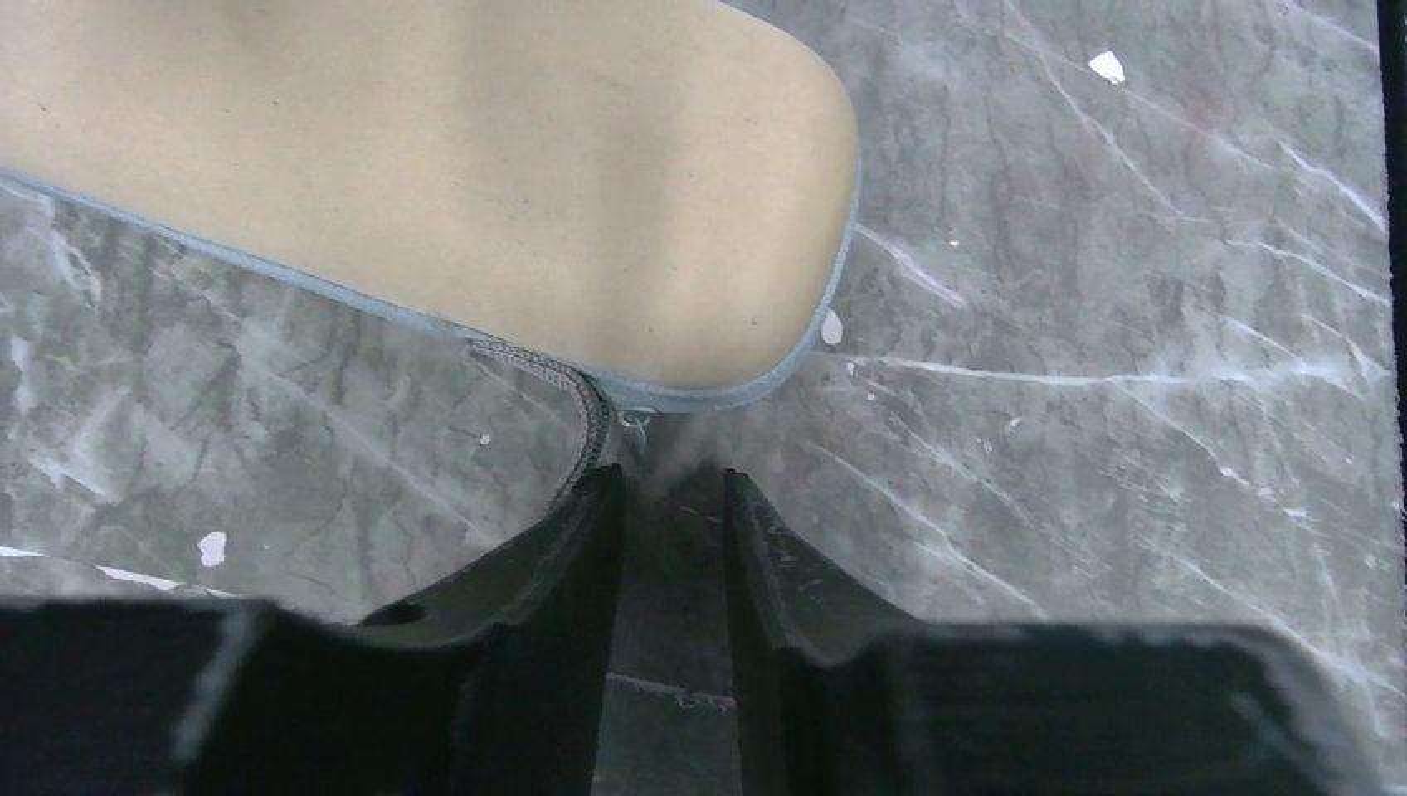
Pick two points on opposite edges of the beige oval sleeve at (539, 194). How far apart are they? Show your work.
Physical span ~ 13.2 cm
Edge pixels: (75, 194), (850, 194)
Span in the image = 850 - 75 = 775 px
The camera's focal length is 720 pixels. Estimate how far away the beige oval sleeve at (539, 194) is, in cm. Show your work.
Distance = focal length * physical span / span in the image = 720 * 13.2 / 775 = 12.3 cm
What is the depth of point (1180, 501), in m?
0.159
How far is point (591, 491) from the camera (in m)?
0.125
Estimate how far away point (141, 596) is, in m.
0.147
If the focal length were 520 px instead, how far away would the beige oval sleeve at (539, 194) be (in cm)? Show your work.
Distance = focal length * physical span / span in the image = 520 * 13.2 / 775 = 8.9 cm
